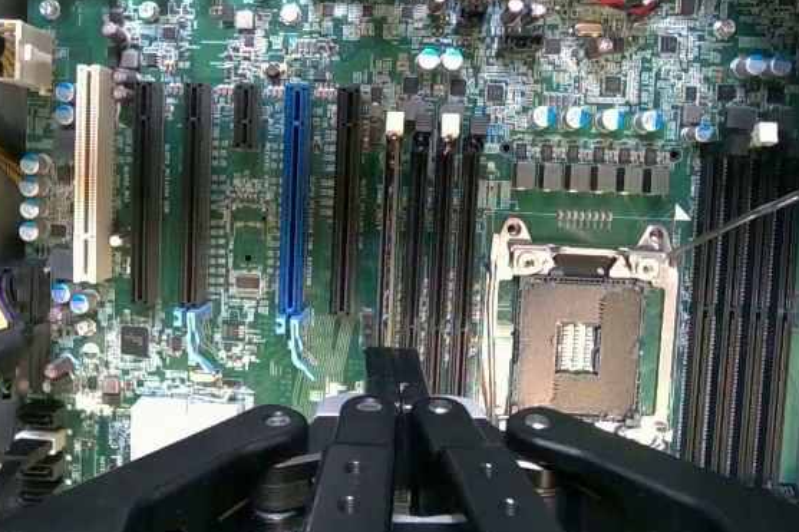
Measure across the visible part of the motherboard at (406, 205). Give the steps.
True span: about 29.0 cm
Edge pixels: (22, 207), (753, 205)
Span in the image = sqrt((753 - 22)^2 + (207 - 205)^2) = 731 px
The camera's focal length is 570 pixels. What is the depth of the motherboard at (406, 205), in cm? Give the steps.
Depth = focal length * true span / span in the image = 570 * 29.0 / 731 = 22.6 cm
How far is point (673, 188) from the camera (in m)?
0.222
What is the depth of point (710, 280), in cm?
21.9
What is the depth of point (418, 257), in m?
0.226
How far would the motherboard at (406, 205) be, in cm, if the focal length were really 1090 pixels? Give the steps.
Depth = focal length * true span / span in the image = 1090 * 29.0 / 731 = 43.2 cm
